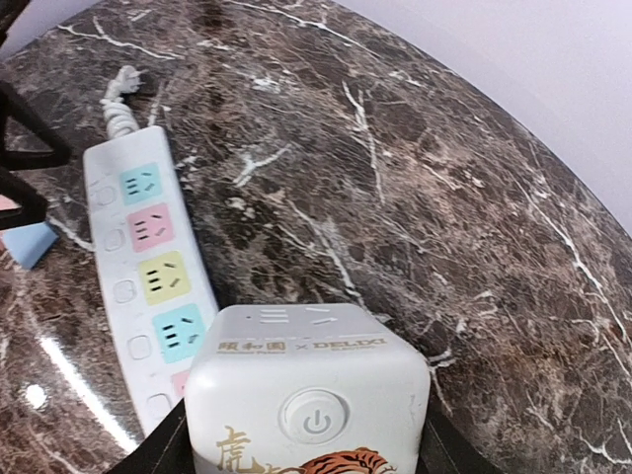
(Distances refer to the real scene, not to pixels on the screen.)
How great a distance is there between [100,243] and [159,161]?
0.274 feet

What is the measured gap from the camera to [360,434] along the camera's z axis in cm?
6.5

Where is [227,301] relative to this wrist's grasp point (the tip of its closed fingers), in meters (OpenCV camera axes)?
(-0.061, -0.003, 0.160)

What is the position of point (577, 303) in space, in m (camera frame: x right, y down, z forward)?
(0.310, 0.075, 0.298)

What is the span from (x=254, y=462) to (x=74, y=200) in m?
0.303

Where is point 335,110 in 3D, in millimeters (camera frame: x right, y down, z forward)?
(31, -139, 351)

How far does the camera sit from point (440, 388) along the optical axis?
246 millimetres

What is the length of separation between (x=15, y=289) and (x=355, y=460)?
0.316m

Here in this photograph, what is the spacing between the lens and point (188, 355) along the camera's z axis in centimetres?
20.5

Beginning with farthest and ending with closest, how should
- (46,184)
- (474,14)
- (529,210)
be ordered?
(474,14) > (529,210) > (46,184)

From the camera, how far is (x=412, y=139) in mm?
350

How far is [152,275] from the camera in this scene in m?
0.223

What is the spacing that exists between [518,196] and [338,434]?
38.2 centimetres

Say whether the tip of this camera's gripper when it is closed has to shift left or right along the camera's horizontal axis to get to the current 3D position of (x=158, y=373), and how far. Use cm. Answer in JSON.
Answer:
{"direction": "left", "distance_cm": 9.8}

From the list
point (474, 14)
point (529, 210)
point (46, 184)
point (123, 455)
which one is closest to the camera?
point (123, 455)

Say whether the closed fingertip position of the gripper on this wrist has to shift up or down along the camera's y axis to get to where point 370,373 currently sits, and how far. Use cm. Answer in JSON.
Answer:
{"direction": "up", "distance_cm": 2.3}

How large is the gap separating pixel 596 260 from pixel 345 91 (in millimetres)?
391

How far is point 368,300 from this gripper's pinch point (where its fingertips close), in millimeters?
183

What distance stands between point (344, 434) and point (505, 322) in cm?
28.2

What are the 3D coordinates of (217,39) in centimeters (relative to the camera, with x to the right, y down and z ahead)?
(-11.7, -25.9, 38.2)

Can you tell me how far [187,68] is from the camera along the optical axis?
35.2cm

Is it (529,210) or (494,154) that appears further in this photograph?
(494,154)

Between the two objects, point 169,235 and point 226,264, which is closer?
point 169,235

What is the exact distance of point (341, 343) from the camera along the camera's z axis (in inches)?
2.96

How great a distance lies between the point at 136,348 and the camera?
201mm

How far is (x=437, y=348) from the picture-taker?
26.0cm

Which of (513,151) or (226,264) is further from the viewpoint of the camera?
(513,151)
